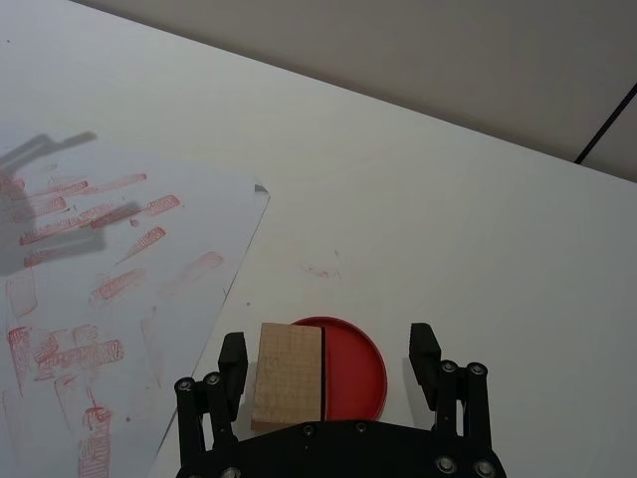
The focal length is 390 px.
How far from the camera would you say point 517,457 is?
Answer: around 19.0 cm
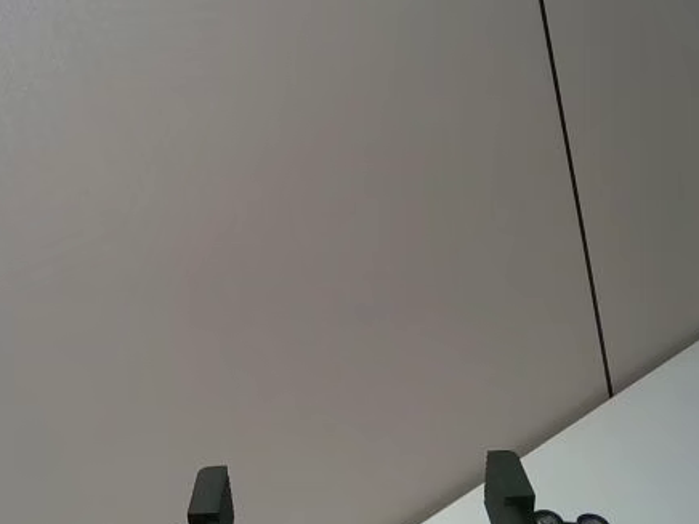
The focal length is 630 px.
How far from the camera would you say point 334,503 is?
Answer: around 41.3 cm
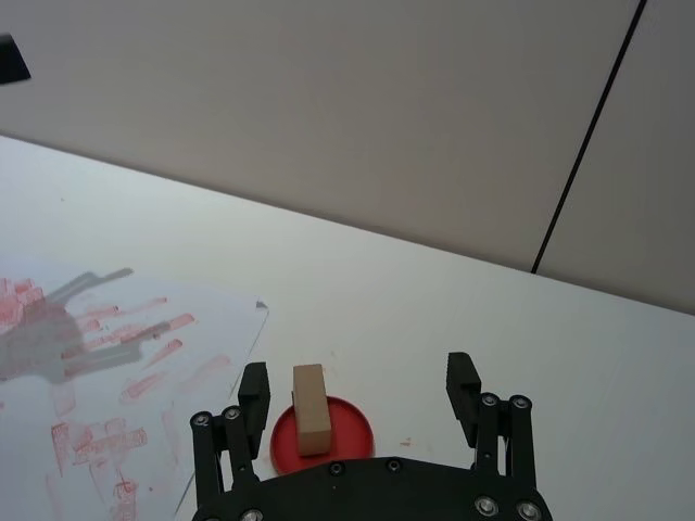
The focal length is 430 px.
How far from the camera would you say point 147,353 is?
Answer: around 32.6 cm
